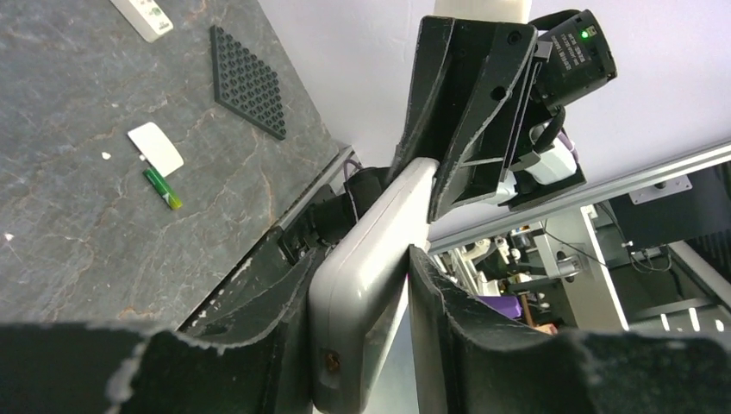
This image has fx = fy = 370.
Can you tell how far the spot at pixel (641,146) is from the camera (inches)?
28.1

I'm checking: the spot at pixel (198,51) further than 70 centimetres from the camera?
no

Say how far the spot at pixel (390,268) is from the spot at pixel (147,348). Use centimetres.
9.0

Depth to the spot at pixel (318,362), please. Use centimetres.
10.2

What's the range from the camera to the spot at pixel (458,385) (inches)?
2.5

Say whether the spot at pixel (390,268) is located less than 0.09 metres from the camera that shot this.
no

